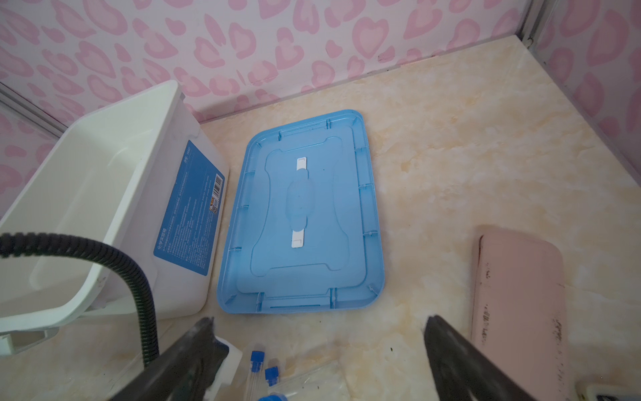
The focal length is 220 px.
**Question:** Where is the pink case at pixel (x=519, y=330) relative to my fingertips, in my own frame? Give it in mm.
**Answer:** 186 mm right, 104 mm down, 70 mm forward

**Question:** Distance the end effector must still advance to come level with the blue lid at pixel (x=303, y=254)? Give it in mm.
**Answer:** 201 mm

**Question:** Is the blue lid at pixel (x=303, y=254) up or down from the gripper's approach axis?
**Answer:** down

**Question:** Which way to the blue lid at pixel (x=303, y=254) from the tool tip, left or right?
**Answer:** left

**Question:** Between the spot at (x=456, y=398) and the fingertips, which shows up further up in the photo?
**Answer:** the fingertips

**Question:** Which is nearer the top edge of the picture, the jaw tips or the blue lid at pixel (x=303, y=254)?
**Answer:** the blue lid at pixel (x=303, y=254)

